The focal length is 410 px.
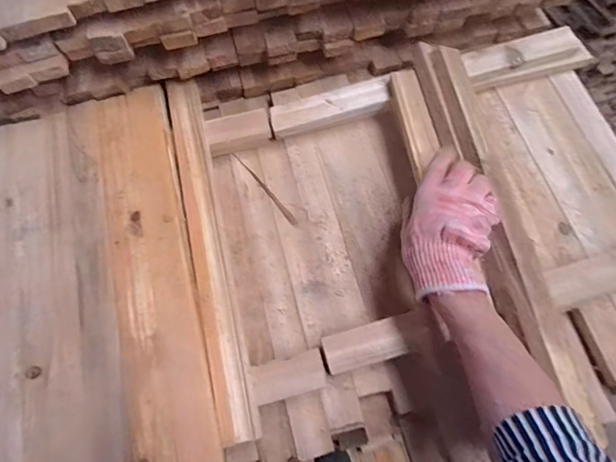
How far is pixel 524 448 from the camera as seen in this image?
0.326m

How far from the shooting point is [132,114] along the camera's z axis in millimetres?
547

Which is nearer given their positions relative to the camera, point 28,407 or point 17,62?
point 28,407

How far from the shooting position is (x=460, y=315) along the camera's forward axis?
0.394 m

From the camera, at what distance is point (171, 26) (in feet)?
1.613

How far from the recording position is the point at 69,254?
475 mm

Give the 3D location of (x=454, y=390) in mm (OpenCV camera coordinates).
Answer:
(169, 185, 494)

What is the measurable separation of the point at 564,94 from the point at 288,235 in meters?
0.475

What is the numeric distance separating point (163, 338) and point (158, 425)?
0.084 metres

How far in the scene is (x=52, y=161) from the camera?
0.516 m

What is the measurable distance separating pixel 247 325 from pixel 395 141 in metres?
0.337

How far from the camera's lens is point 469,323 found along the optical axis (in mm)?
387

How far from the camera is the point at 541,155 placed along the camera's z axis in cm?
60.9

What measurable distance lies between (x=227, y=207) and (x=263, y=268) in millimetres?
101

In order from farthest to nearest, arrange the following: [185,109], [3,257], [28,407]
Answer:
[185,109] > [3,257] > [28,407]

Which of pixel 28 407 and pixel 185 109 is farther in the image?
pixel 185 109

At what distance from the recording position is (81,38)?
0.492m

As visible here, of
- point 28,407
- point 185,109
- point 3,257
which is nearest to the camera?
point 28,407

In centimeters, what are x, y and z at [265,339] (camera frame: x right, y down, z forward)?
(-5.4, 13.4, 51.1)

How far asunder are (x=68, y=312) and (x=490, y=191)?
19.29 inches

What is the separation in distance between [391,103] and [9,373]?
0.579m

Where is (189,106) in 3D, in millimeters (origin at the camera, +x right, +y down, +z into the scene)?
(-171, -179, 574)

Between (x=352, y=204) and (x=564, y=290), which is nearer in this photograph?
(x=564, y=290)
